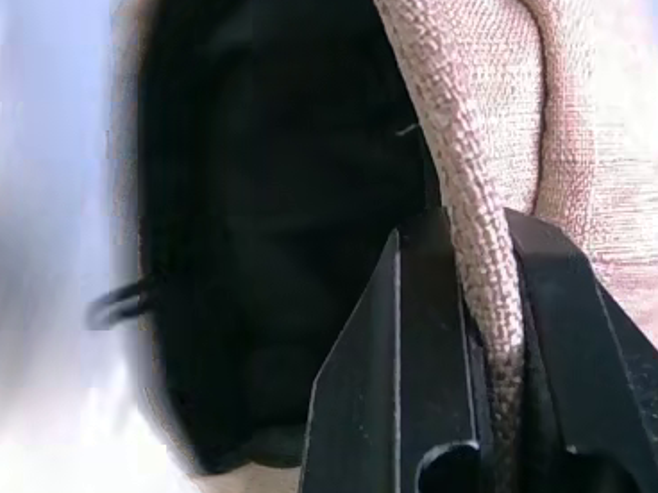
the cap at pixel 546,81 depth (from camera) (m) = 0.111
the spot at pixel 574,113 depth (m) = 0.109
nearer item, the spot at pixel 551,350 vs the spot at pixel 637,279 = spot at pixel 551,350
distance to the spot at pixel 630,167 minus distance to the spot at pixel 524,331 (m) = 0.041
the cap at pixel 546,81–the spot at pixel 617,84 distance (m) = 0.011
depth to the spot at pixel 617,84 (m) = 0.110
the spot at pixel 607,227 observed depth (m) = 0.112
